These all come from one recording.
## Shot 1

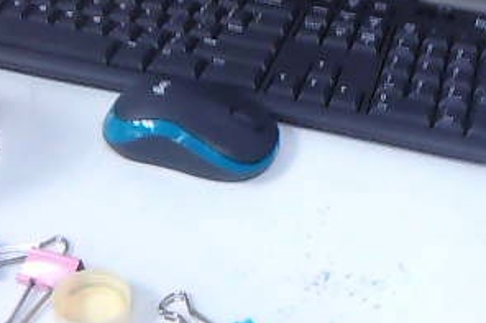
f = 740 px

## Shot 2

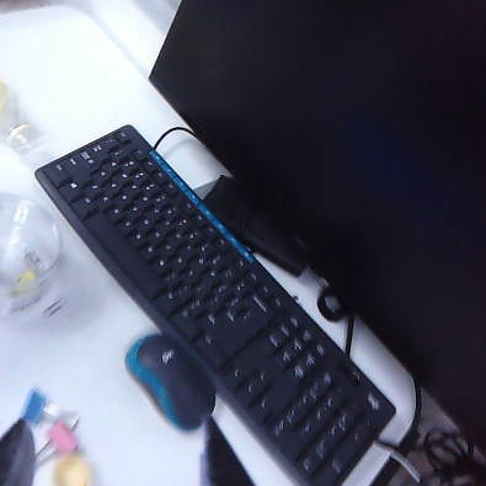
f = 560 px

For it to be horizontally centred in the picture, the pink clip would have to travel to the right.
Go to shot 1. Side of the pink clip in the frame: left.
